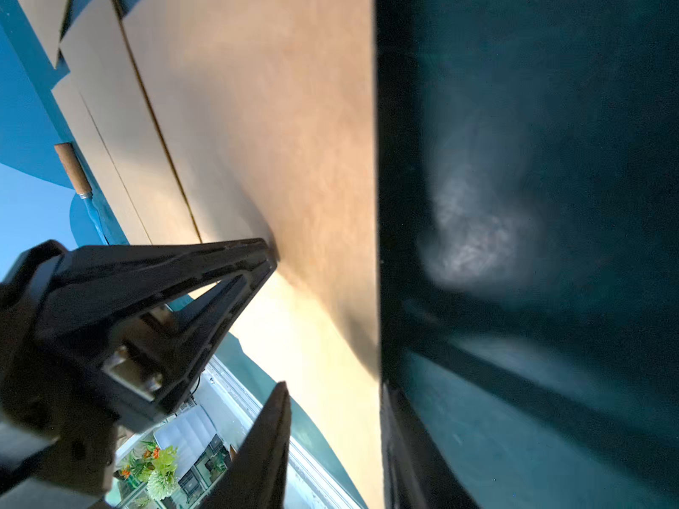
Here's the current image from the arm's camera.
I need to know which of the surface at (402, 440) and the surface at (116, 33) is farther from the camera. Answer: The surface at (116, 33)
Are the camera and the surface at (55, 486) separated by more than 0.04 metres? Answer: Yep
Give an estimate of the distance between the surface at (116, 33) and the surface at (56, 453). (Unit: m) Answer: Around 0.176 metres
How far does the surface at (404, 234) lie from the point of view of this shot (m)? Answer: Around 0.086 metres
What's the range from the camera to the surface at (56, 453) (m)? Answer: Around 0.089 metres
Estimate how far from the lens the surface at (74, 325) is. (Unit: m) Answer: Around 0.091 metres
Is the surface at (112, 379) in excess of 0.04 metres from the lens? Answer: Yep
